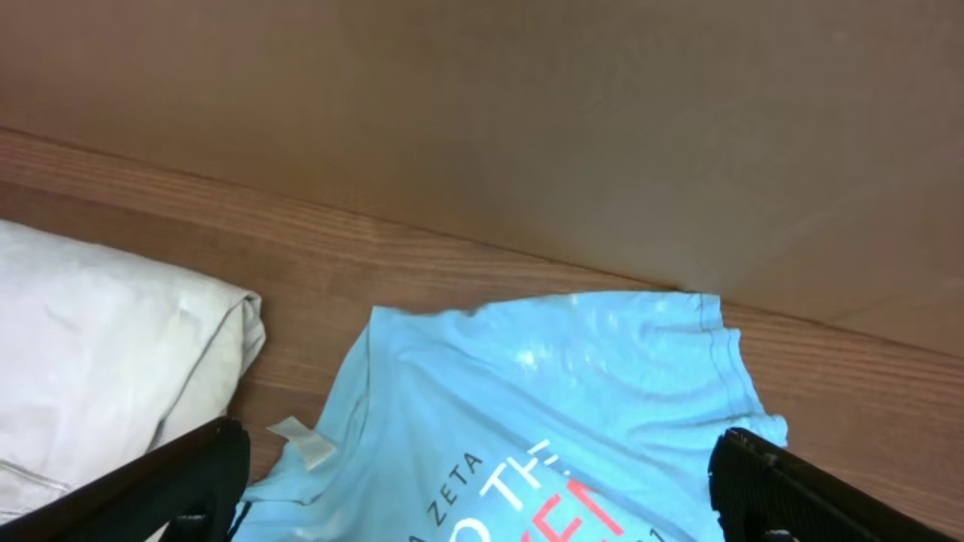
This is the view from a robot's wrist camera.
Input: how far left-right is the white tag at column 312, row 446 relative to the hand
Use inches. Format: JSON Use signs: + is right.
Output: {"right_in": -5.1}
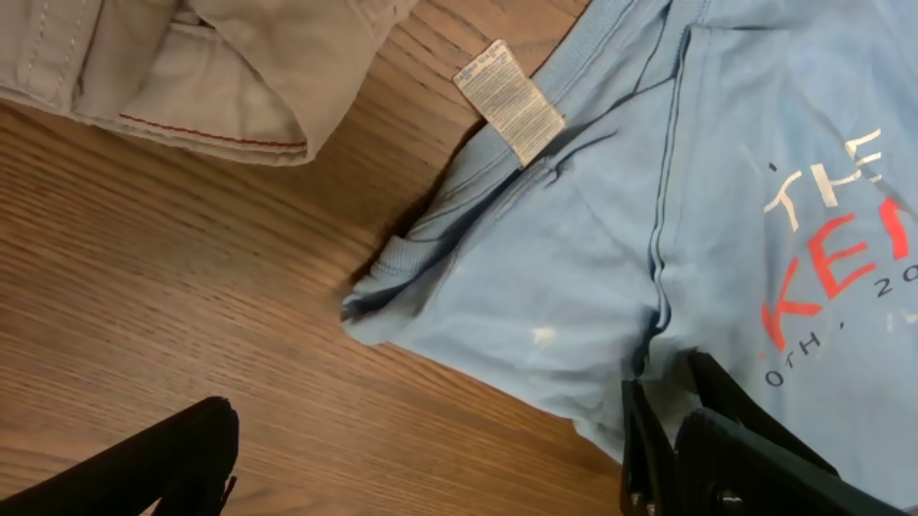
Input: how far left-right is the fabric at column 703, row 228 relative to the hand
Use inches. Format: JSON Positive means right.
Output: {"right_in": 5.0}
